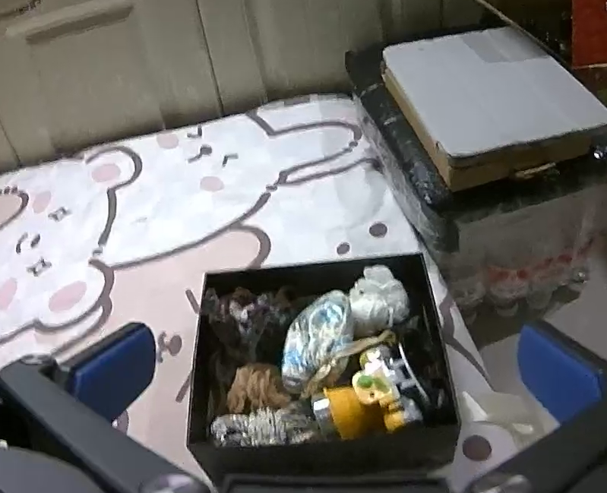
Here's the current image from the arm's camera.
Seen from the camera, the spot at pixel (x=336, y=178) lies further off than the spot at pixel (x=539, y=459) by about 63.1 centimeters.
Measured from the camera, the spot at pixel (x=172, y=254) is 63.5 centimeters away.
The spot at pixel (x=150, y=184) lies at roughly 74.2 centimeters from the camera.
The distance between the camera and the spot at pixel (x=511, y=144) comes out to 50.1 centimeters.
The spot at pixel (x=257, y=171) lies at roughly 72.6 centimeters from the camera.
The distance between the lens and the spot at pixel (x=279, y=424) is 42.8 centimeters.
